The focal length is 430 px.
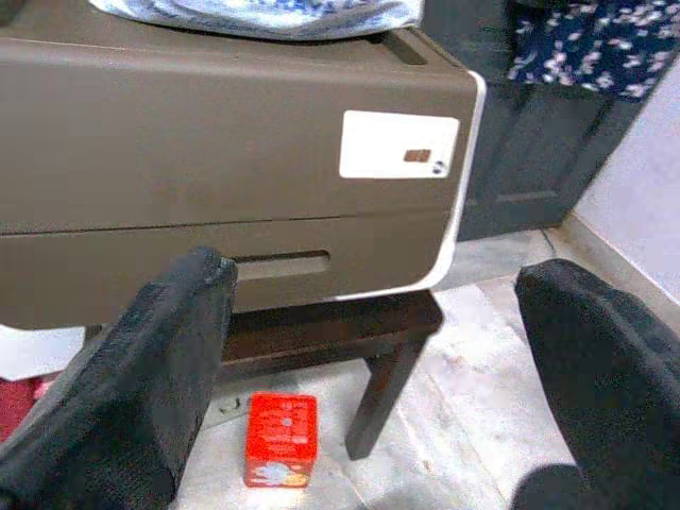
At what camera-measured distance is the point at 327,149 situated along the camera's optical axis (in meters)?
0.316

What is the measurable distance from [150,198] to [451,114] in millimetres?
231

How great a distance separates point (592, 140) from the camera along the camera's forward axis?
1.212 m

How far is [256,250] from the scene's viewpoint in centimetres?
33.6

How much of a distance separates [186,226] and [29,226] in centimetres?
9.5

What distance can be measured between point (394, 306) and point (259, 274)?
0.219 meters

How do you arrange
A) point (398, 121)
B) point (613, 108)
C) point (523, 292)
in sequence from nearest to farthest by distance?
point (523, 292), point (398, 121), point (613, 108)

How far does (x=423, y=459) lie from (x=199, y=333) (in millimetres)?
852

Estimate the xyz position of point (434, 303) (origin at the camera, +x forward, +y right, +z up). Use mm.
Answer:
(541, 119, -64)

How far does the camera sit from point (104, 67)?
0.834ft

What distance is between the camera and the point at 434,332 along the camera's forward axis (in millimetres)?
525

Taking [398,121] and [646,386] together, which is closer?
[646,386]

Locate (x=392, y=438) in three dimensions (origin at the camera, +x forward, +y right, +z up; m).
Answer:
(0.835, 0.103, -0.360)

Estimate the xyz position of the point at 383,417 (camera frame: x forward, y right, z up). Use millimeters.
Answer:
(690, 70, -264)

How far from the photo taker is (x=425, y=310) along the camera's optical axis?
0.528 m

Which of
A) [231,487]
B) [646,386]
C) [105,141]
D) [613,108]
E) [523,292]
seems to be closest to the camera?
[646,386]

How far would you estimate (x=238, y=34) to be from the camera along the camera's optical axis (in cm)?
37.1

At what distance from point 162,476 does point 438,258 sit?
0.364m

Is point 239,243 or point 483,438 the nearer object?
point 239,243

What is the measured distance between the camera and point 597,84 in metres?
0.974

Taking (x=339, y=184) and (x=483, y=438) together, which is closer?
(x=339, y=184)

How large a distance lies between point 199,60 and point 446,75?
0.601ft

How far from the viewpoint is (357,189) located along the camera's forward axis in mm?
339
